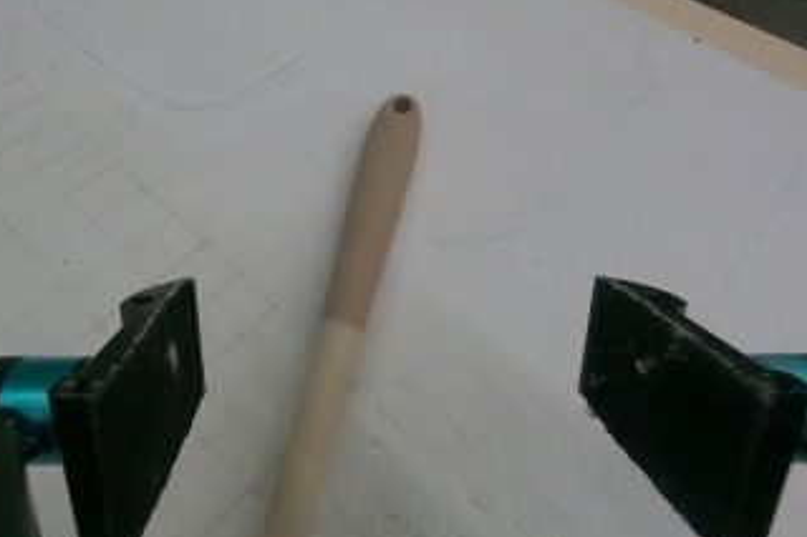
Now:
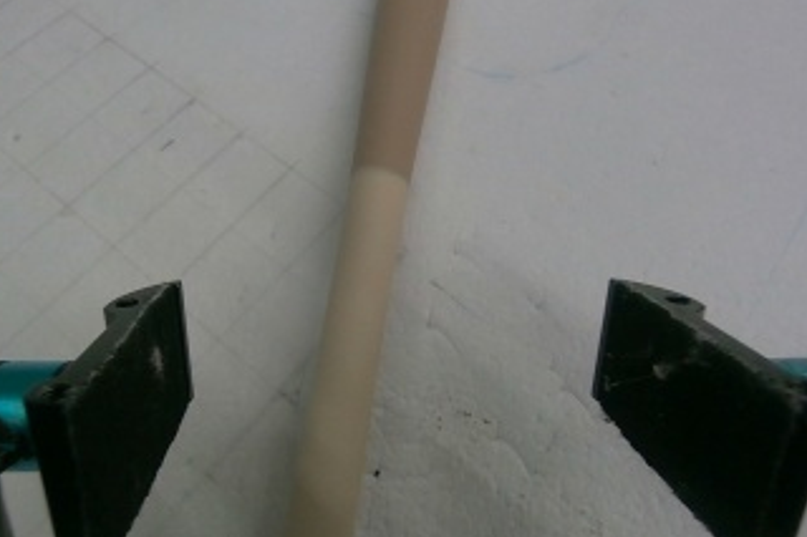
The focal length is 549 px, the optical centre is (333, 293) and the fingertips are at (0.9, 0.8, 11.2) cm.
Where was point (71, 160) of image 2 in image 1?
[105, 285]
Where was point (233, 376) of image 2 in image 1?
[214, 474]
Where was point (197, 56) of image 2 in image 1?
[212, 208]
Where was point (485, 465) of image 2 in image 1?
out of view
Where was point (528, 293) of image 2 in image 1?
[451, 422]
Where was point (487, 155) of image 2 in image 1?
[430, 306]
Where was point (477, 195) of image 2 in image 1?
[419, 338]
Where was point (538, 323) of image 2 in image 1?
[456, 448]
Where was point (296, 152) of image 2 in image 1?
[281, 293]
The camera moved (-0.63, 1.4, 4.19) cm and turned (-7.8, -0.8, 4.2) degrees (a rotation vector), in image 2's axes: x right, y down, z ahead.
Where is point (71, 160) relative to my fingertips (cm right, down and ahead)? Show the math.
Same point in image 1: (105, 285)
Lens distortion: small
Corrected for the turn = (105, 285) rotated by (7.8, 0.8, -4.2) degrees = (109, 227)
Disparity in y = 227 - 160 = 67 px
Pixels from centre = 227 - 293 = -66 px
Depth = (focal length · move down - pixels from centre · move ahead) / disparity = (549 · 1.4 - (-66) · 4.19) / 67 = (768.6 - (-276.54)) / 67 = 1045.14 / 67 = 15.6 cm
Right of the camera = (x - centre x) · depth / focal length = (71 - 333) · 15.6 / 549 = -7.4 cm
Down from the camera = (y - centre y) · depth / focal length = (160 - 293) · 15.6 / 549 = -3.8 cm
From the fingertips = (right, down, depth) - fingertips = (-7.4, -3.8, 15.6) - (0.9, 0.8, 11.2) = (-8.3, -4.6, 4.4) cm
Would the fingertips close on that exact spot? no
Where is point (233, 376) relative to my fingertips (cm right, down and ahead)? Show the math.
Same point in image 1: (214, 474)
Lens distortion: small
Corrected for the turn = (214, 474) rotated by (7.8, 0.8, -4.2) degrees = (236, 401)
Disparity in y = 401 - 376 = 25 px
Pixels from centre = 401 - 293 = 108 px
Depth = (focal length · move down - pixels from centre · move ahead) / disparity = (549 · 1.4 - 108 · 4.19) / 25 = (768.6 - 452.52) / 25 = 316.08 / 25 = 12.6 cm
Right of the camera = (x - centre x) · depth / focal length = (233 - 333) · 12.6 / 549 = -2.3 cm
Down from the camera = (y - centre y) · depth / focal length = (376 - 293) · 12.6 / 549 = 1.9 cm
From the fingertips = (right, down, depth) - fingertips = (-2.3, 1.9, 12.6) - (0.9, 0.8, 11.2) = (-3.2, 1.1, 1.4) cm
Would the fingertips close on that exact spot? maybe
